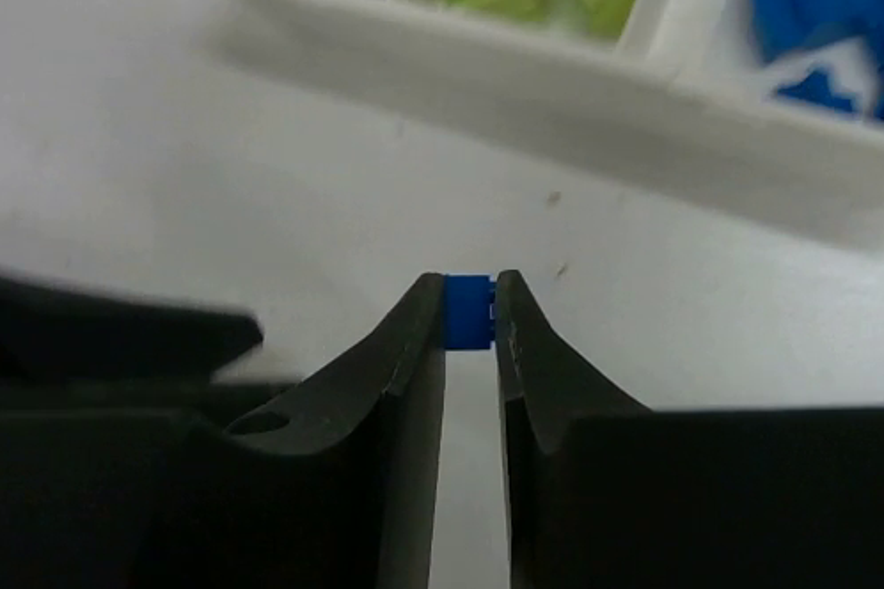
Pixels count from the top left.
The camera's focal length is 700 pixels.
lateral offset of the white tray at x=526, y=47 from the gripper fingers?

right 1.4 centimeters

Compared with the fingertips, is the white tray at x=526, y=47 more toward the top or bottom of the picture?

top

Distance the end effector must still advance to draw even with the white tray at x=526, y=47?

8.4 centimeters

